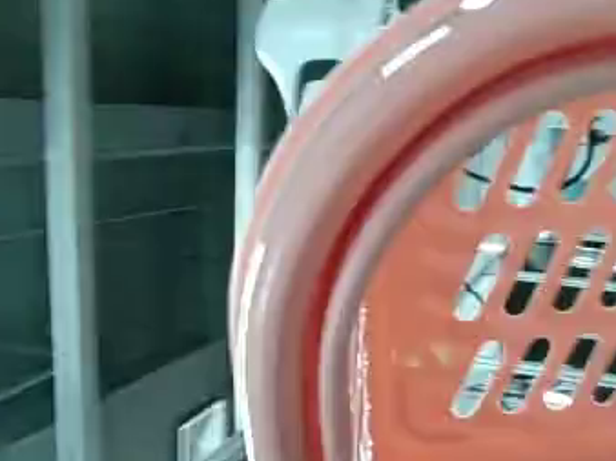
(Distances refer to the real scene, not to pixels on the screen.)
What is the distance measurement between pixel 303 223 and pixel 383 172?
1.1 cm

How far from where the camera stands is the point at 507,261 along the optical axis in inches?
9.19

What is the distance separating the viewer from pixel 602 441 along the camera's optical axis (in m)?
0.255

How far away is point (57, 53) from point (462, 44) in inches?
41.92

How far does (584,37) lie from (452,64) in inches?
0.61

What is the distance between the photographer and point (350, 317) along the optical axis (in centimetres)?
9.0

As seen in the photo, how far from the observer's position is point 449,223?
229 mm

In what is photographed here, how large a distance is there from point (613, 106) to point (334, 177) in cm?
16.6

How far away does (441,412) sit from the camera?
0.834 ft

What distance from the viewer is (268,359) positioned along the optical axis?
0.089 m

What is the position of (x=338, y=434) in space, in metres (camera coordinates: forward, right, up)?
(0.095, 0.004, -0.028)

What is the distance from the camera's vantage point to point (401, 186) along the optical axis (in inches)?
3.28

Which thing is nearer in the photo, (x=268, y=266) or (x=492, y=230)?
(x=268, y=266)

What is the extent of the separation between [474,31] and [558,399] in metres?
0.210

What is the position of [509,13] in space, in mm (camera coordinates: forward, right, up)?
(79, 23, 25)

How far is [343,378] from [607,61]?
0.051 metres

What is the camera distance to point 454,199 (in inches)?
8.97

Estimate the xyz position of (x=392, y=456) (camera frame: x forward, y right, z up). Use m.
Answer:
(0.250, 0.030, -0.081)

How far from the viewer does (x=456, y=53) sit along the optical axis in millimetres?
79

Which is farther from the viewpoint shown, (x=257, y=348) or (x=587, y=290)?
(x=587, y=290)
